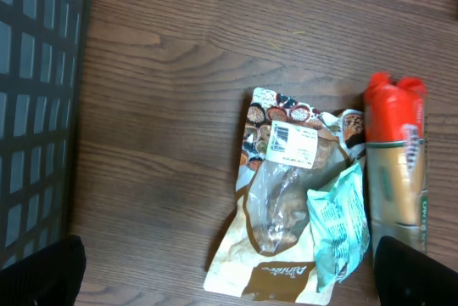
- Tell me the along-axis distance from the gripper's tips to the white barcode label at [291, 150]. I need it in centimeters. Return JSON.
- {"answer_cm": 17.8}
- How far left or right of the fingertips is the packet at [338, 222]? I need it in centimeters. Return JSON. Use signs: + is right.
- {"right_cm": 11.3}
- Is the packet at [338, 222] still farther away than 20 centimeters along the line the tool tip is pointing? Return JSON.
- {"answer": false}
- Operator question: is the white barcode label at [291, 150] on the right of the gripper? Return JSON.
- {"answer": true}
